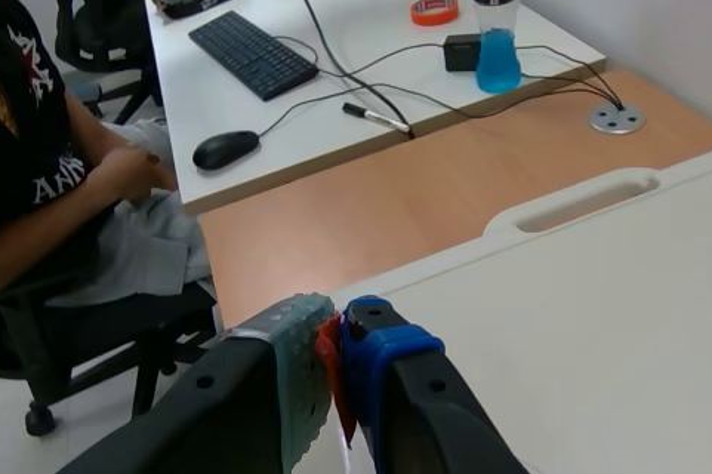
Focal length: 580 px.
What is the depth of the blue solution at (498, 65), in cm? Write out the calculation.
Physical size ≈ 8.8 cm
Edge pixels: (498, 28), (498, 92)
Size in the image = 92 - 28 = 64 px
Depth = focal length × physical size / size in the image = 580 × 8.8 / 64 = 79.8 cm
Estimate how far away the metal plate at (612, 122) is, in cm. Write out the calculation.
Physical size ≈ 7.0 cm
Edge pixels: (591, 116), (644, 122)
Size in the image = √((644 - 591)² + (122 - 116)²) = 53 px
Depth = focal length × physical size / size in the image = 580 × 7.0 / 53 = 76.6 cm
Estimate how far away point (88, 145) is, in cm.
98.3
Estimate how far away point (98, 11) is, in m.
1.985
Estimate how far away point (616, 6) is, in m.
0.846
